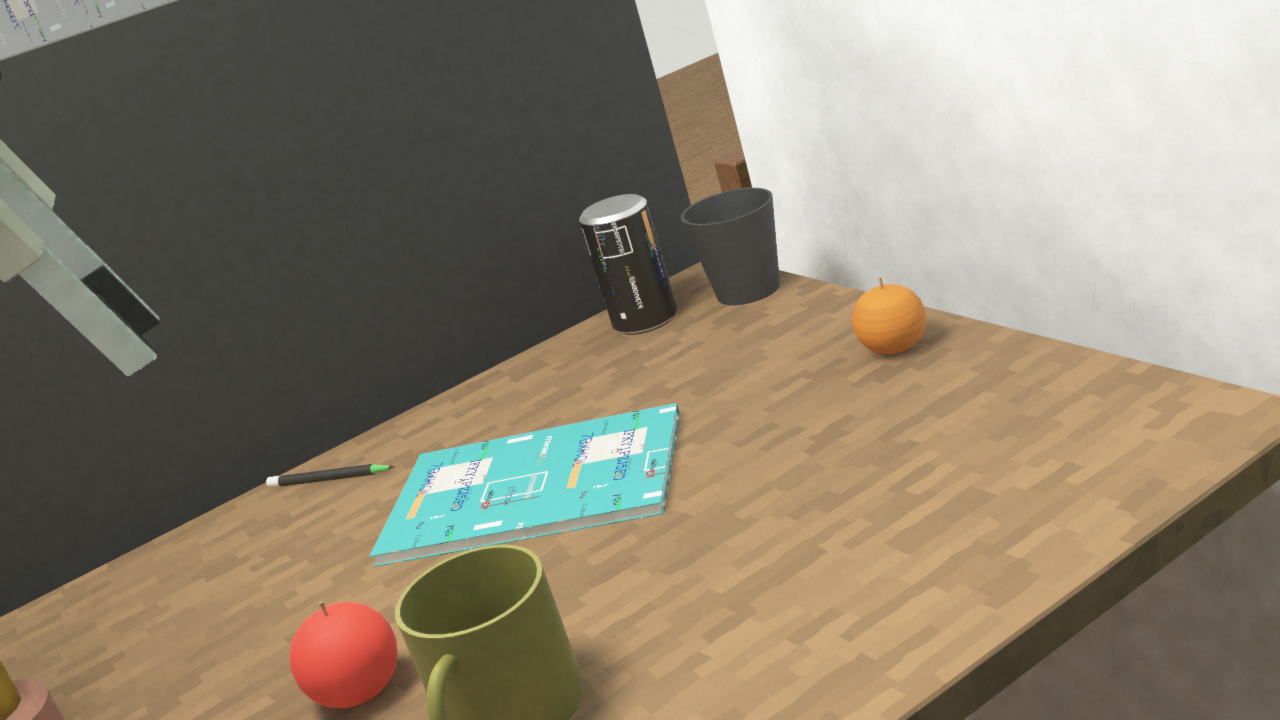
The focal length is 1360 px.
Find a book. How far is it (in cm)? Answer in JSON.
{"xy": [533, 485], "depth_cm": 106.3}
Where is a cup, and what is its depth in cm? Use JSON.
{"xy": [736, 243], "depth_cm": 126.5}
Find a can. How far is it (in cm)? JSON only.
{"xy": [628, 264], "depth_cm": 127.2}
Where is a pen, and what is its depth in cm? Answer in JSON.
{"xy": [325, 475], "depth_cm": 119.4}
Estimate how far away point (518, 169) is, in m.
1.350
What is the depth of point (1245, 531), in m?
1.092
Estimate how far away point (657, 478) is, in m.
1.018
